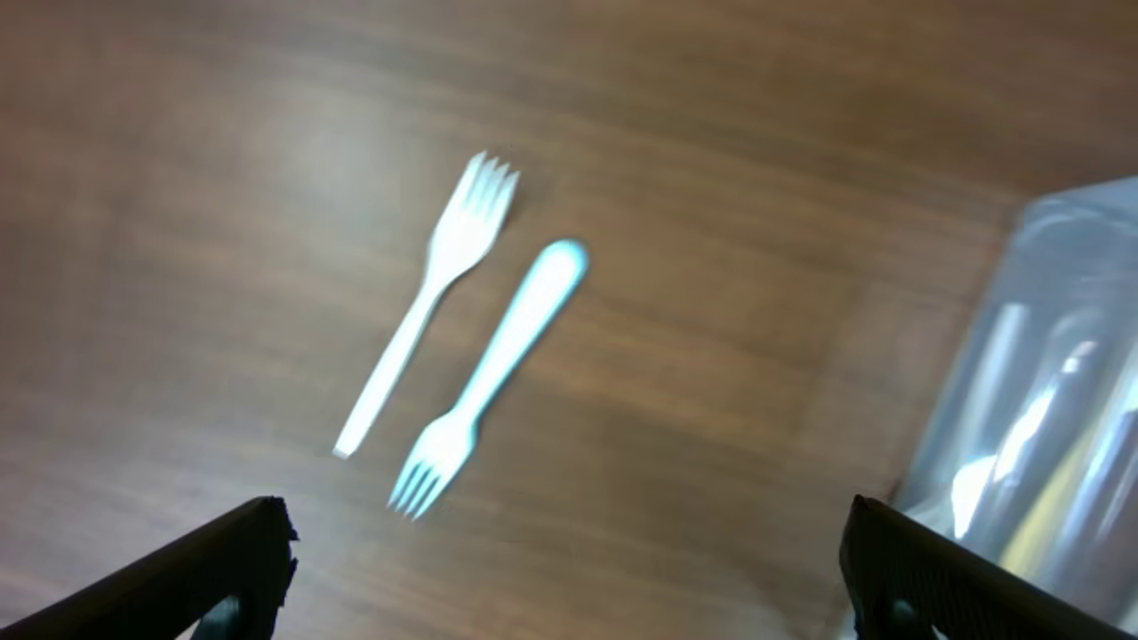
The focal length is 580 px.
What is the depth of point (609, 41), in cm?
28.8
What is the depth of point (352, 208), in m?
0.295
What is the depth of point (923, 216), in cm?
29.7
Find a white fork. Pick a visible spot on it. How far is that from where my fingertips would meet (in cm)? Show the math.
Where the fingertips would meet: pixel (563, 526), depth ~ 9.5 cm
White fork: pixel (472, 219), depth ~ 29.2 cm
Ahead = object depth - fingertip depth = 29.2 - 9.5 = 19.7 cm
Right of the fingertips ~ -4.8 cm
Down from the fingertips ~ -8.5 cm
Total distance = sqrt(ahead**2 + right**2 + down**2) = sqrt(19.7**2 + (-4.8)**2 + (-8.5)**2) = 22.0 cm
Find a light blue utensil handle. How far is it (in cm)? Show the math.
Pixel: (559, 269)
Edges: (463, 413), (576, 243)
Apparent size = sqrt((576 - 463)**2 + (413 - 243)**2) = 204 px
Physical size ~ 10.5 cm
Depth = focal length * physical size / apparent size = 580 * 10.5 / 204 = 29.9 cm
